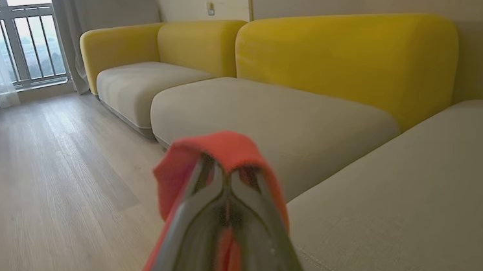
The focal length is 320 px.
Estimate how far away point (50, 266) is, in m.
1.05
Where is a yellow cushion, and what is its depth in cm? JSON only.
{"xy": [374, 60], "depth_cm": 123.8}
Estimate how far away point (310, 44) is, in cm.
150.2
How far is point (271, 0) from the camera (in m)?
2.08
